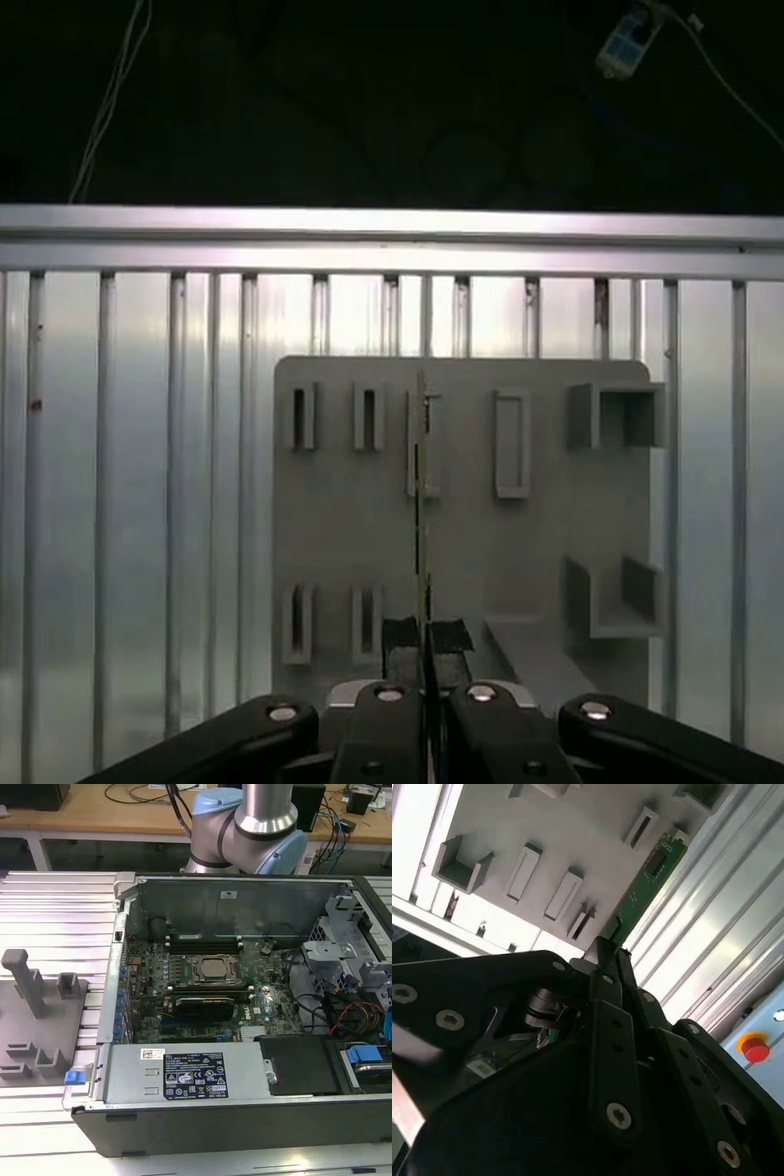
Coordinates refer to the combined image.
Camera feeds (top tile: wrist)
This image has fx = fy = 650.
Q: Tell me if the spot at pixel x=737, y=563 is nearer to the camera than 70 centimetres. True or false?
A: True.
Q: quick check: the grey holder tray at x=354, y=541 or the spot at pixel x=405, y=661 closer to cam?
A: The spot at pixel x=405, y=661 sits closer.
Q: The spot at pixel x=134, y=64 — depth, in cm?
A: The camera is 120.0 centimetres from the spot at pixel x=134, y=64.
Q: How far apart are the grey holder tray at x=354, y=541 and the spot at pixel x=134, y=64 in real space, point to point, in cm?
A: My estimate is 119.0 centimetres.
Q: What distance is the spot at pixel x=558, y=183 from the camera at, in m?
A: The spot at pixel x=558, y=183 sits about 1.206 metres away.
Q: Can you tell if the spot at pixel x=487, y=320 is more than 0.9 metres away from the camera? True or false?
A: False.
